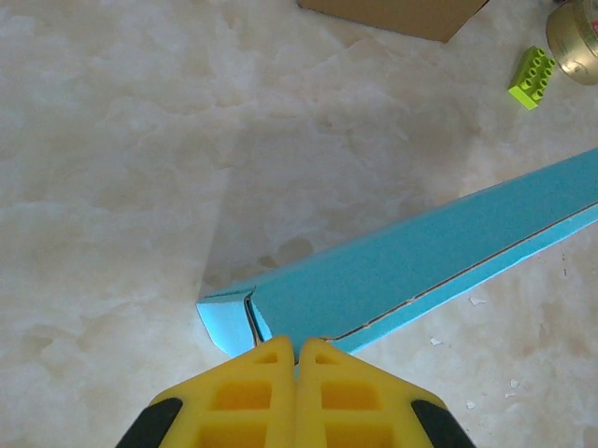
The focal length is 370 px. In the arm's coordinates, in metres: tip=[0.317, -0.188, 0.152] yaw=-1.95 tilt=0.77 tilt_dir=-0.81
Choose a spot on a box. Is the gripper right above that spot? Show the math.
Box: at (428, 19)
Where the gripper would land: (208, 333)
Error right in the picture ≈ 0.164 m
Error up in the picture ≈ 0.256 m
Picture right, in the arm's axes = (cos(yaw), sin(yaw)) = (cos(-1.95), sin(-1.95)) = (-0.370, -0.929)
Picture up, in the arm's axes = (-sin(yaw), cos(yaw)) = (0.929, -0.370)
Move = error right × picture right + error up × picture up = 0.164 × (-0.370, -0.929) + 0.256 × (0.929, -0.370) = (0.177, -0.247) m
New position = tip + move = (0.317, -0.188) + (0.177, -0.247) = (0.494, -0.435) m
Length of the move = √(0.177² + (-0.247)²) = 0.304 m
Lined up (within 0.02 m)? 0.304 ≥ 0.02, so no
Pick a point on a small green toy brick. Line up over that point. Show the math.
Small green toy brick: at (534, 70)
Where the gripper would land: (208, 333)
Error right in the picture ≈ 0.298 m
Error up in the picture ≈ 0.246 m
Picture right, in the arm's axes = (cos(yaw), sin(yaw)) = (cos(-1.95), sin(-1.95)) = (-0.370, -0.929)
Picture up, in the arm's axes = (-sin(yaw), cos(yaw)) = (0.929, -0.370)
Move = error right × picture right + error up × picture up = 0.298 × (-0.370, -0.929) + 0.246 × (0.929, -0.370) = (0.118, -0.368) m
New position = tip + move = (0.317, -0.188) + (0.118, -0.368) = (0.435, -0.556) m
Length of the move = √(0.118² + (-0.368)²) = 0.386 m
Lined up before the move (within 0.02 m)? 0.386 ≥ 0.02, so no
